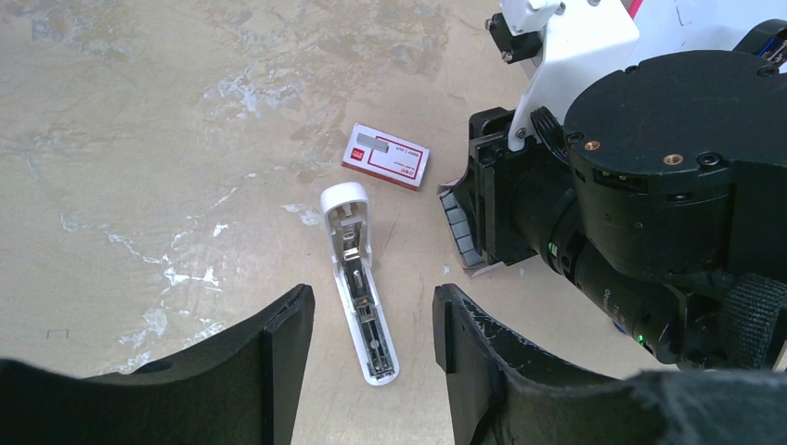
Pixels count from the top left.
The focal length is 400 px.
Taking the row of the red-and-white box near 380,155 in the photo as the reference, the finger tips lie below it.
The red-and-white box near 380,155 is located 208 mm from the end effector's fingertips.
